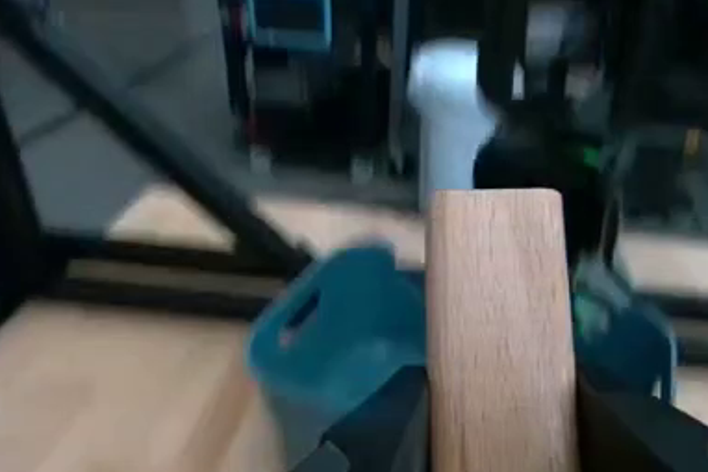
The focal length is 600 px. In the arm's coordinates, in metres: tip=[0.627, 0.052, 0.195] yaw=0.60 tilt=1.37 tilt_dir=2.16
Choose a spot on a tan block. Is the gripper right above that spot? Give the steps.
Tan block: at (501, 397)
Where the gripper would land: (494, 388)
Gap right in the picture ≈ -0.001 m
Gap up in the picture ≈ -0.012 m
Picture right, in the arm's axes = (cos(yaw), sin(yaw)) = (cos(0.60), sin(0.60)) = (0.825, 0.565)
Picture up, in the arm's axes = (-sin(yaw), cos(yaw)) = (-0.565, 0.825)
Move = gap right × picture right + gap up × picture up = -0.001 × (0.825, 0.565) + (-0.012) × (-0.565, 0.825) = (0.006, -0.010) m
Target = tip + move = (0.627, 0.052) + (0.006, -0.010) = (0.633, 0.042) m
Distance to move = √(0.006² + (-0.010)²) = 0.012 m
Lined up (within 0.02 m)? 0.012 < 0.02, so yes
